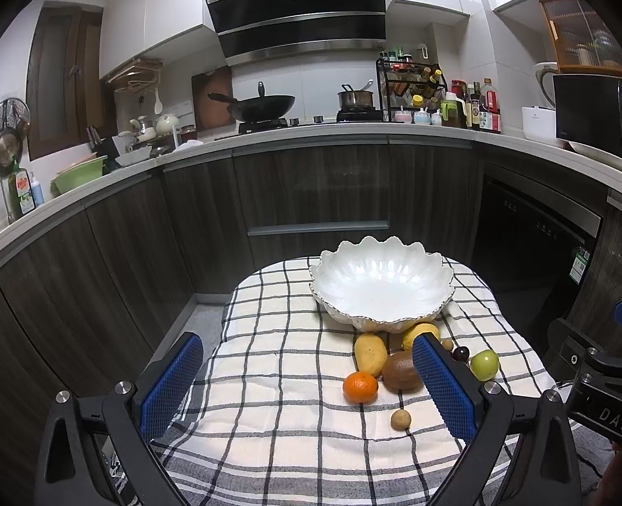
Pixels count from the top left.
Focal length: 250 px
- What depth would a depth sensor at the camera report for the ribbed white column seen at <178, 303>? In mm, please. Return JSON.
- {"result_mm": null}
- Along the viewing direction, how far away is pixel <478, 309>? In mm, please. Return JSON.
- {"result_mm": 427}
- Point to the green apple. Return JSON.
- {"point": [484, 364]}
